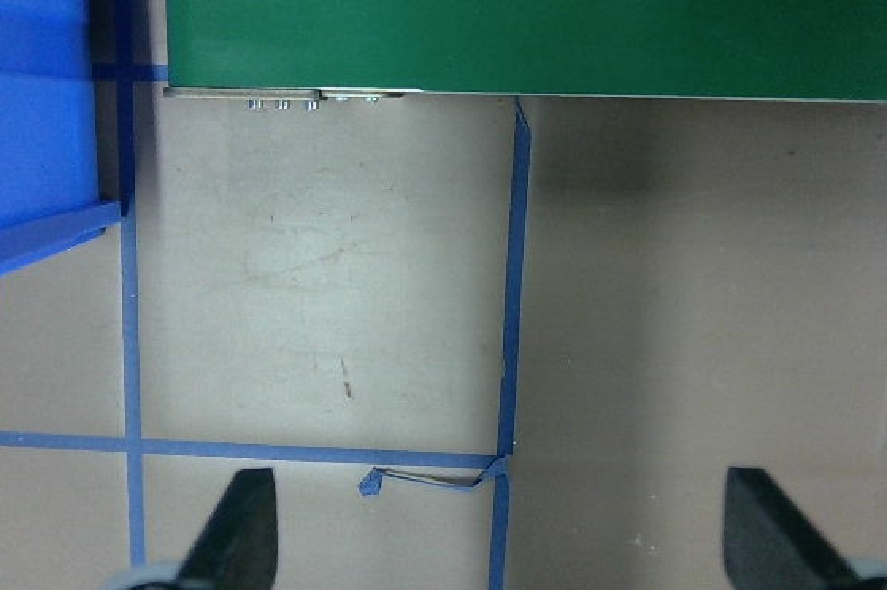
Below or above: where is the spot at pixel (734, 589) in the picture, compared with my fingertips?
The spot at pixel (734, 589) appears below the fingertips in the picture.

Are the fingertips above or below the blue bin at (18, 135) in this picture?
In the picture, the fingertips are below the blue bin at (18, 135).

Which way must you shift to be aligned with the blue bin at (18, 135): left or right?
My answer: left.

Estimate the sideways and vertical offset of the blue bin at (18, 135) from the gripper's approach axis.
The gripper should go 22.6 centimetres left and 7.5 centimetres up.

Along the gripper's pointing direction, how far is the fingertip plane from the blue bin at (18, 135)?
20.9 centimetres forward.

